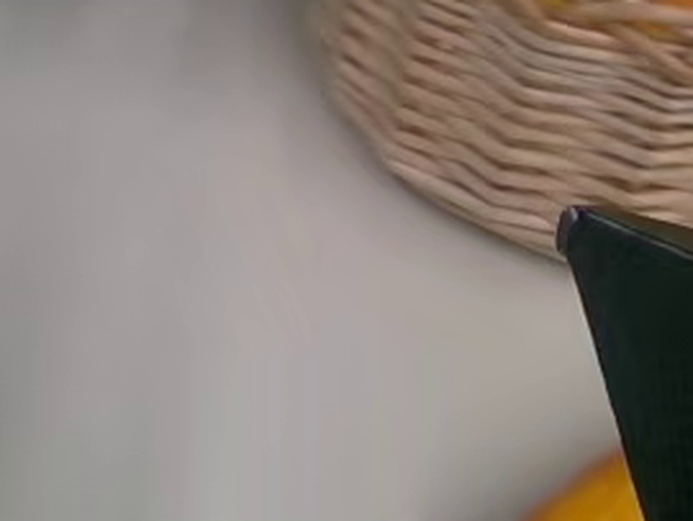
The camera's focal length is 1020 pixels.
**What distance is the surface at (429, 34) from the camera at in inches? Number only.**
11.5

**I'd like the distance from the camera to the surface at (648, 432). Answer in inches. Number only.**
3.7

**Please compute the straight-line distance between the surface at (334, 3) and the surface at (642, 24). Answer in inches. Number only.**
4.2

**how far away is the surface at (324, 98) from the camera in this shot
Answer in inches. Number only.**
14.3

